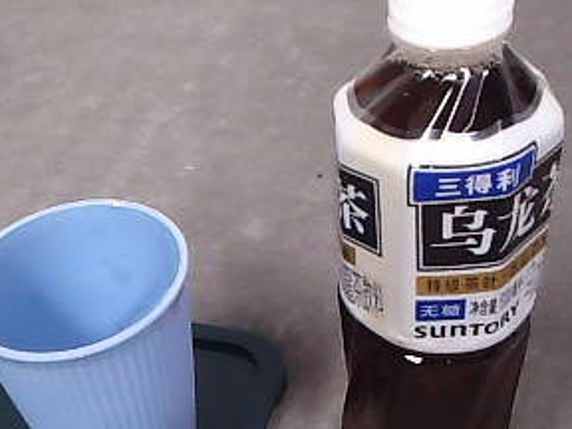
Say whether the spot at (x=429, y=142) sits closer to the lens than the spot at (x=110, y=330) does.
Yes
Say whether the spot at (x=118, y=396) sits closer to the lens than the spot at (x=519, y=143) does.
No
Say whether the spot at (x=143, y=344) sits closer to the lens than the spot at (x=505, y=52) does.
No
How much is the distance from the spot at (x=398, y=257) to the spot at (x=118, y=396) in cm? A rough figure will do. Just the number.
11
